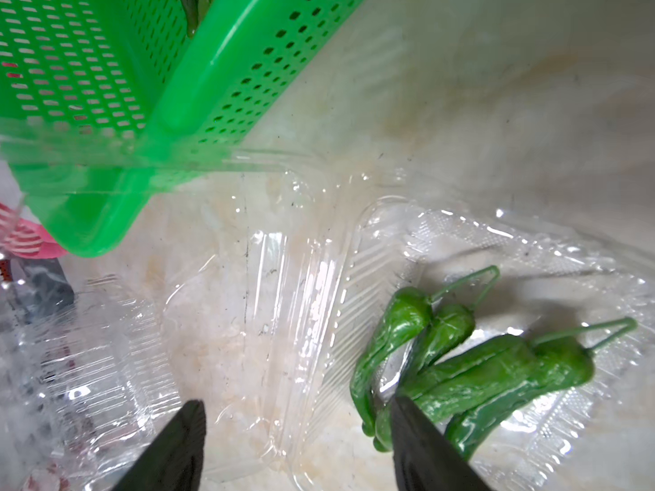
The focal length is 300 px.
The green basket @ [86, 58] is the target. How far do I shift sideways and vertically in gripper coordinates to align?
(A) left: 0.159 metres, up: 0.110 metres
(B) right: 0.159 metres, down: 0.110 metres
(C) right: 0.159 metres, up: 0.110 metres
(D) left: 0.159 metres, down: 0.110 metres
A
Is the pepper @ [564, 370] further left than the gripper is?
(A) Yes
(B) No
B
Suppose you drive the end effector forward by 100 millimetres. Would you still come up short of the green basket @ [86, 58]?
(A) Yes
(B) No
A
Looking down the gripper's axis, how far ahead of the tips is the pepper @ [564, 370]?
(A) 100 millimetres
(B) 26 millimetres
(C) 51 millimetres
B
